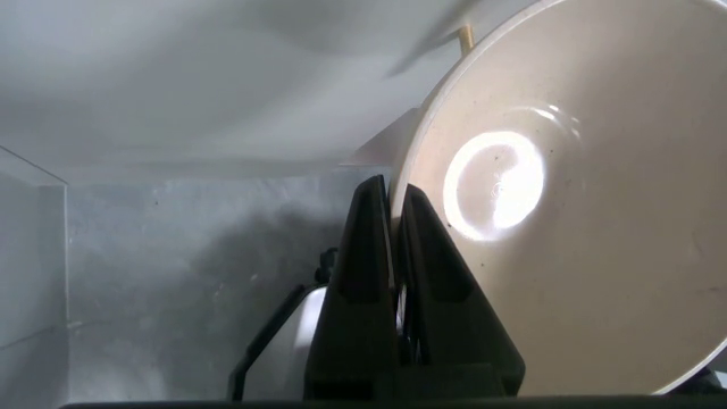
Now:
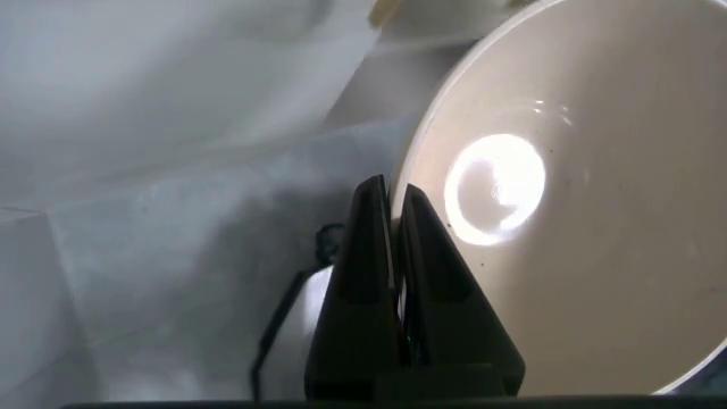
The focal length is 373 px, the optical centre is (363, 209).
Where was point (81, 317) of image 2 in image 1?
[68, 296]
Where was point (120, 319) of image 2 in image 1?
[106, 306]
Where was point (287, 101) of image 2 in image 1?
[332, 132]
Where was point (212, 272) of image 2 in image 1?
[207, 275]
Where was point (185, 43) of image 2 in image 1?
[293, 71]
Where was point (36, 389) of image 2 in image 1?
[20, 356]
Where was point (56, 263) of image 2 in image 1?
[60, 237]
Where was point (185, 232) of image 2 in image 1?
[190, 232]
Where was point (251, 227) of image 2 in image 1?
[252, 240]
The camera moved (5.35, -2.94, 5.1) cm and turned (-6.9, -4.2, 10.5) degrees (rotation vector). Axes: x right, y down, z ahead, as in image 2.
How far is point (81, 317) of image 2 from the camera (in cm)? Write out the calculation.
In image 1: (68, 296)
Lens distortion: small
Without the rotation = (68, 296) rotated by (6.9, 4.2, -10.5) degrees = (132, 292)
Disparity in x = 132 - 81 = 51 px
Pixels from centre = 132 - 363 = -231 px
Depth = (focal length * move right - pixels from centre * move ahead) / disparity = (373 * 5.35 - (-231) * 5.1) / 51 = (1995.55 - (-1178.1)) / 51 = 3173.65 / 51 = 62.2 cm
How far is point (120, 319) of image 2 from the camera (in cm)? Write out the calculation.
In image 1: (106, 306)
Lens distortion: small
Without the rotation = (106, 306) rotated by (6.9, 4.2, -10.5) degrees = (167, 296)
Disparity in x = 167 - 120 = 47 px
Pixels from centre = 167 - 363 = -196 px
Depth = (focal length * move right - pixels from centre * move ahead) / disparity = (373 * 5.35 - (-196) * 5.1) / 47 = (1995.55 - (-999.6)) / 47 = 2995.15 / 47 = 63.7 cm
